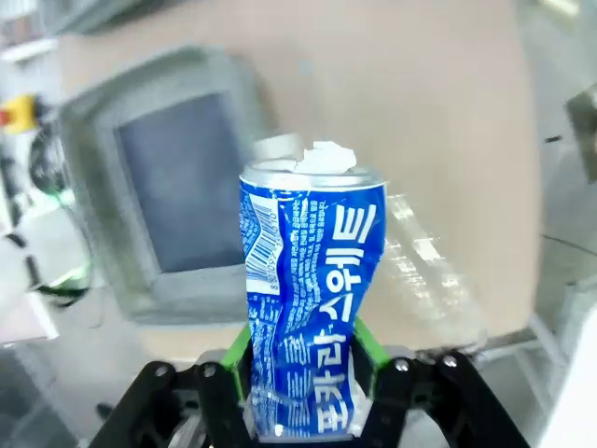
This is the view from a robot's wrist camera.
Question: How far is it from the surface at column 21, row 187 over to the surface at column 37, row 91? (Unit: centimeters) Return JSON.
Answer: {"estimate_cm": 21.3}

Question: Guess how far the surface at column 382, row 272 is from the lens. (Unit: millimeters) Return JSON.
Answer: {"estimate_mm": 391}

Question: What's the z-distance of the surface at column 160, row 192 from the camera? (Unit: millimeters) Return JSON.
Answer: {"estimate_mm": 388}

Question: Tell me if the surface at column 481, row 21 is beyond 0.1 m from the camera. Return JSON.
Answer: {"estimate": true}

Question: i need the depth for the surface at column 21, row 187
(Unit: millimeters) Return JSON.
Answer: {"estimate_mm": 558}

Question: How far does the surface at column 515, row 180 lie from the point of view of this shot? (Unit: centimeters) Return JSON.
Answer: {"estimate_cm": 33.2}

